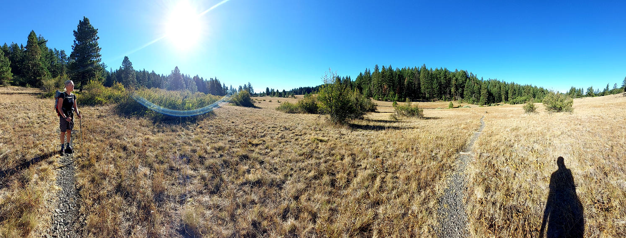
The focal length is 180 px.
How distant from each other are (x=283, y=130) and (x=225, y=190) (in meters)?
7.73

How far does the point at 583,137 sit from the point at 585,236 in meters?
7.78

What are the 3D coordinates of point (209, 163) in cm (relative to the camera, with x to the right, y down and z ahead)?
(-371, 161, 648)

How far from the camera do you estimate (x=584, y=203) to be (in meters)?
4.11

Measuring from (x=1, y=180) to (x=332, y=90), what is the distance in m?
15.8

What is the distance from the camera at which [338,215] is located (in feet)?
14.1

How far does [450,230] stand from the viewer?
396 centimetres

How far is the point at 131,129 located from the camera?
9.22m

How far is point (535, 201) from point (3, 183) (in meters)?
12.1

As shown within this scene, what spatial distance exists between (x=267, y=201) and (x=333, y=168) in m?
2.79

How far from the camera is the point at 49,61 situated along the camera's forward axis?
4353 cm

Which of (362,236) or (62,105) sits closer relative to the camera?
(362,236)

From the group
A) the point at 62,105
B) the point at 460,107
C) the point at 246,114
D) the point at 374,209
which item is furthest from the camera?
the point at 460,107

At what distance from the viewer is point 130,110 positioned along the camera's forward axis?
43.3 ft

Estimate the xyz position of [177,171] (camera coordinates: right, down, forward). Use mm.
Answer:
(-4361, 1689, 5832)

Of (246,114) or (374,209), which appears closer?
(374,209)

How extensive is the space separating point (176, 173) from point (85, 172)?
208 cm

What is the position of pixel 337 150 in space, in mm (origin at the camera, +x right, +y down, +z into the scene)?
(1171, 1486, 8694)

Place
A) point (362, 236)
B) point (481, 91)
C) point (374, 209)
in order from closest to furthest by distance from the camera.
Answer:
point (362, 236), point (374, 209), point (481, 91)

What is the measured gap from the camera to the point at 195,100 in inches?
706

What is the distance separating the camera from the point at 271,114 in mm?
24088

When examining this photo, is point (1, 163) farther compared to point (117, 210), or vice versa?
point (1, 163)

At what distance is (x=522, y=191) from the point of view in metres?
4.85
